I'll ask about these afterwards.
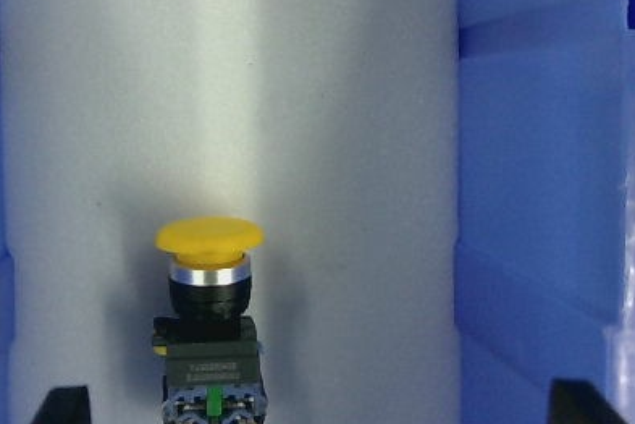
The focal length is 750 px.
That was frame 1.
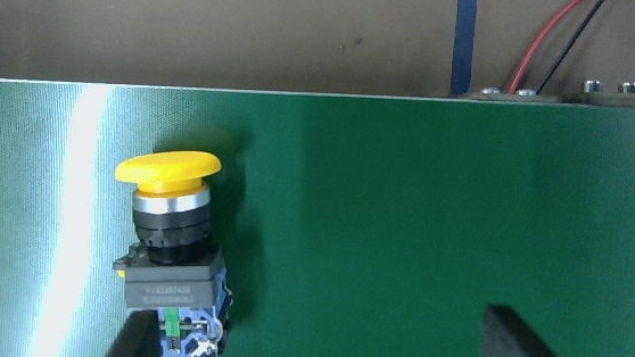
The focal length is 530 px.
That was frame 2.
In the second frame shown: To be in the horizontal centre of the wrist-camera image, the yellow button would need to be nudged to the right.
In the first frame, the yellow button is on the left.
